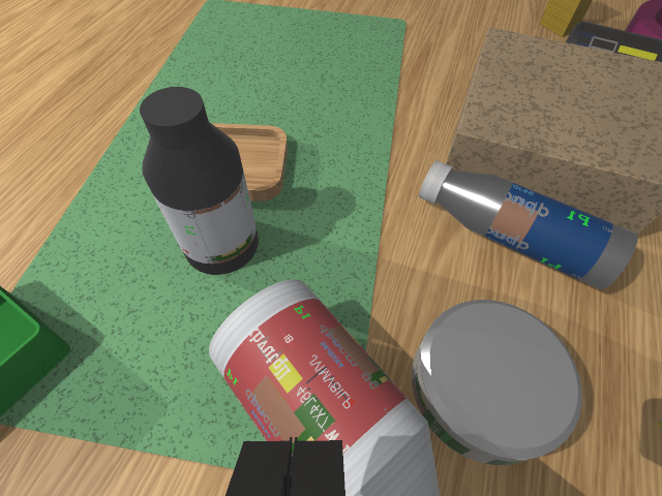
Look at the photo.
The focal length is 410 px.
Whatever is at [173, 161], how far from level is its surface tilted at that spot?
60 deg.
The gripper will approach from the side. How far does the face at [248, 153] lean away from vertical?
90 deg.
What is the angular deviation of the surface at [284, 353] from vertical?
81 deg.
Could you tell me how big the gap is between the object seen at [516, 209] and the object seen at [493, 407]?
2.1 in.
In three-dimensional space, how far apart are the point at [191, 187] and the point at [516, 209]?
8.0 in.
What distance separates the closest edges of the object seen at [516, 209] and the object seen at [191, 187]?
4.8 in.
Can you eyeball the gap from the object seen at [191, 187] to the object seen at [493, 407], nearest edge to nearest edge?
5.1 in.
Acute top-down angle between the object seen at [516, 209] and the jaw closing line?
32 deg.
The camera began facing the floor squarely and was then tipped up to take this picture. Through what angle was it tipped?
33 deg.
